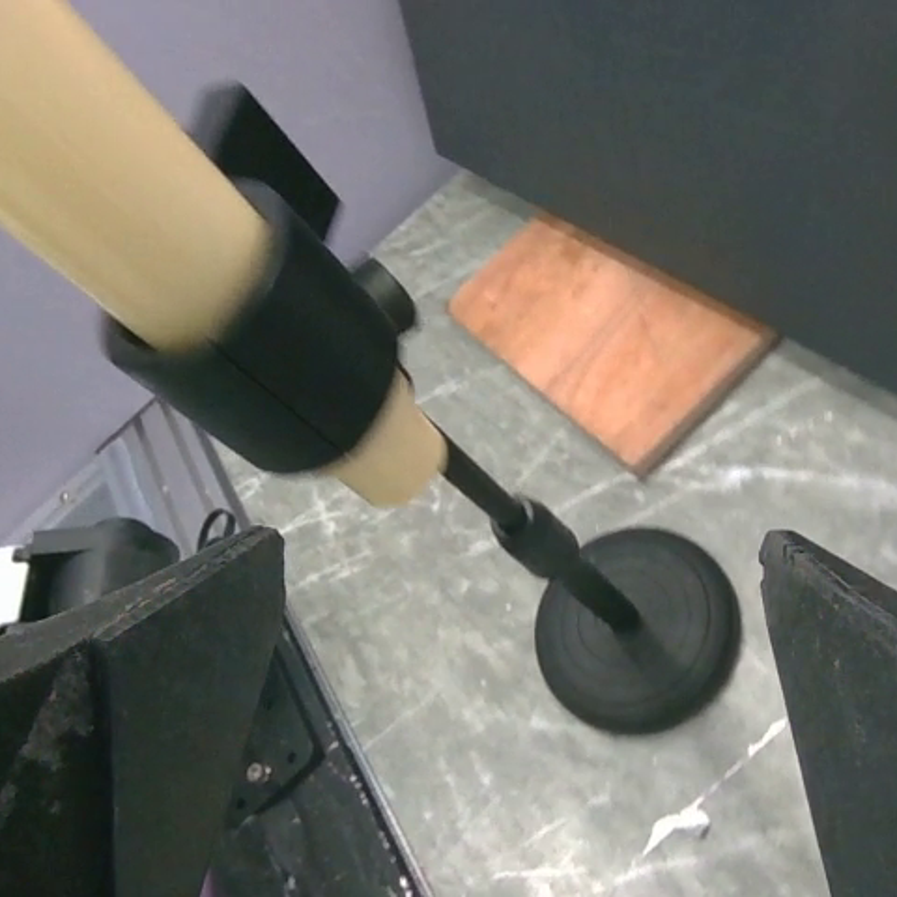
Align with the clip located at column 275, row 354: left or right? Left.
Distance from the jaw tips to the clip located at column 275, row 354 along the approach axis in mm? 25 mm.
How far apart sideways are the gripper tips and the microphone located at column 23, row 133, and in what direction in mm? 71 mm to the left.
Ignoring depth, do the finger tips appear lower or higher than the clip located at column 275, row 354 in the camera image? Lower.
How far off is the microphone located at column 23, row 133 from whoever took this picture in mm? 118 mm.
